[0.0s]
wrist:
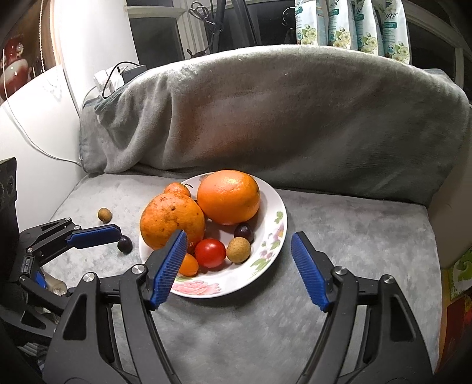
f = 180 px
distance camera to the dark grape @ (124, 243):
211 mm
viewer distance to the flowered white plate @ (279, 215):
194 mm
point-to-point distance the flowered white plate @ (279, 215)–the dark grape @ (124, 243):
211 mm
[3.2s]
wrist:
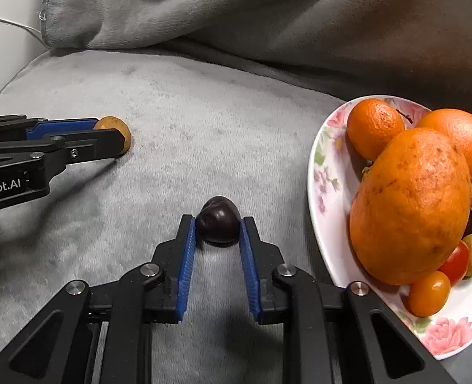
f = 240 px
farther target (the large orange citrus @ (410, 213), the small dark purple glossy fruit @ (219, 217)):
the small dark purple glossy fruit
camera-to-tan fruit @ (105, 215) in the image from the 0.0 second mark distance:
263 mm
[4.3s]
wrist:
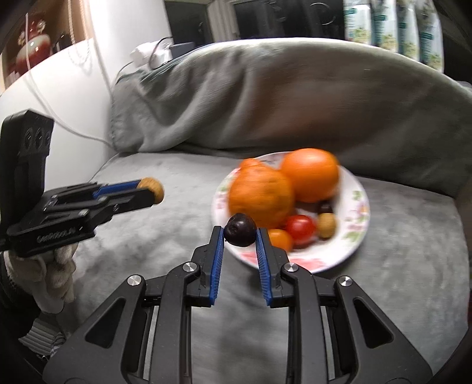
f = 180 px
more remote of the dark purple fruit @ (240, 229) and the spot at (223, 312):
the spot at (223, 312)
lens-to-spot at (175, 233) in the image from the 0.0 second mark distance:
108 mm
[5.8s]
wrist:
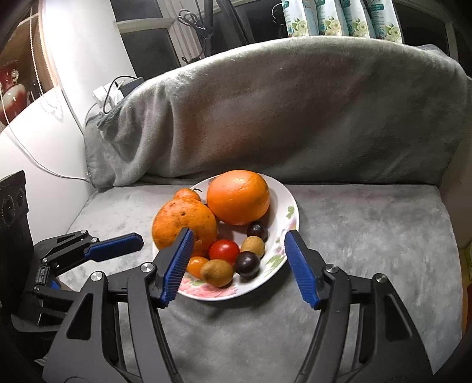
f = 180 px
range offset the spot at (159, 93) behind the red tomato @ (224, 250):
53 mm
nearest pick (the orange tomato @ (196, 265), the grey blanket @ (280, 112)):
the orange tomato
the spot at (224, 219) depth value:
201 mm
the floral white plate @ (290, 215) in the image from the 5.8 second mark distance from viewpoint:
186 mm
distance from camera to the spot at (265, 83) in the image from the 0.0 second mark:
178 mm
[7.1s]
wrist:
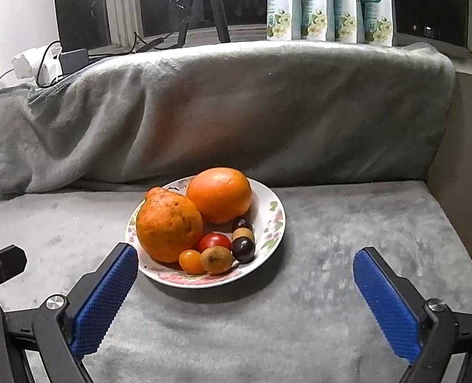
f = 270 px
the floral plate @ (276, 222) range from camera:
282 mm
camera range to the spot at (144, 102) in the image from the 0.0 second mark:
254 mm
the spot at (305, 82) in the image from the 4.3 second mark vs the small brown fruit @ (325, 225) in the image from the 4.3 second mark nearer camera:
the small brown fruit @ (325, 225) in the image from the 4.3 second mark
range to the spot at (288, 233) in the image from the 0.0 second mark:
206 mm
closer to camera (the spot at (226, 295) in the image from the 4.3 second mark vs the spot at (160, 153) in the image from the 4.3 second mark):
the spot at (226, 295) in the image from the 4.3 second mark
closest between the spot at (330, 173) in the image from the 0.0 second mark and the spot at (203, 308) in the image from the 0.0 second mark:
the spot at (203, 308) in the image from the 0.0 second mark
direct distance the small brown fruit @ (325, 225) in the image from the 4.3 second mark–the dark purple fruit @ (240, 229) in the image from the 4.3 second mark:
102 mm
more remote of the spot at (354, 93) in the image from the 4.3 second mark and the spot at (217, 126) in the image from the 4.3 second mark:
the spot at (217, 126) in the image from the 4.3 second mark
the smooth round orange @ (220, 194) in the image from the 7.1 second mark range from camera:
285 mm
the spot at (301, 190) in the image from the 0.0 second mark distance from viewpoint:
256 mm
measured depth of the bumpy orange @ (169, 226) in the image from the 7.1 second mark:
241 mm
